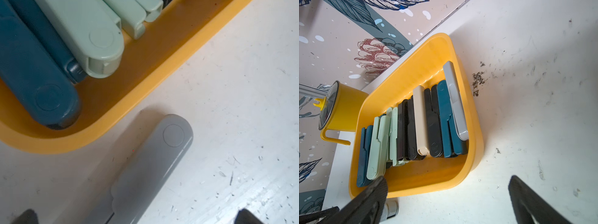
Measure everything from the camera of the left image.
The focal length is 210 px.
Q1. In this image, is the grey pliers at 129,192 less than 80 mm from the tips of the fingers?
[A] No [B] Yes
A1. B

